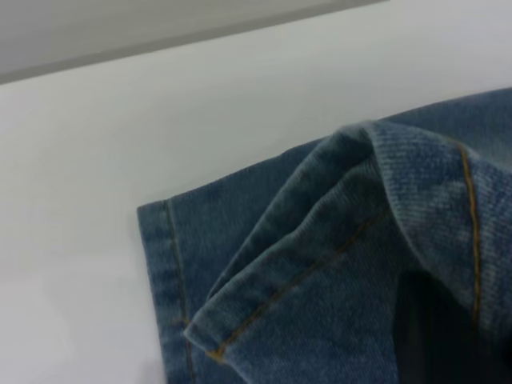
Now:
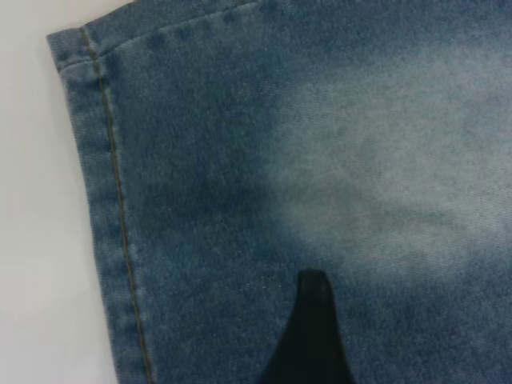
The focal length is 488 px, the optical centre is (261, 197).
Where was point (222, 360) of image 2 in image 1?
out of view
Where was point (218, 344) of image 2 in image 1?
out of view
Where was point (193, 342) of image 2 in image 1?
out of view
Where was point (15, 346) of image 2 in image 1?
out of view
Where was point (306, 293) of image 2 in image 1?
on the gripper
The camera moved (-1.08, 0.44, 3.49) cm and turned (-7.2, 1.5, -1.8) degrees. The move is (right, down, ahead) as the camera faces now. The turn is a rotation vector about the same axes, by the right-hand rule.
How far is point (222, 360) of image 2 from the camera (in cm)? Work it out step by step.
Match in image 1: out of view, so can't triangulate
Depth by eye ≈ 19.4 cm
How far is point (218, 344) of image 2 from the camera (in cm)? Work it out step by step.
Match in image 1: out of view, so can't triangulate
Depth by eye ≈ 19.5 cm
